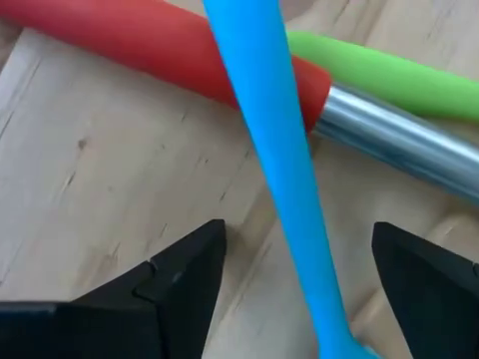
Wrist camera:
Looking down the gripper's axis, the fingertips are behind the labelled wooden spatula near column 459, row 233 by 7 millimeters.
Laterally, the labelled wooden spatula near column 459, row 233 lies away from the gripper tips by 59 millimeters right.
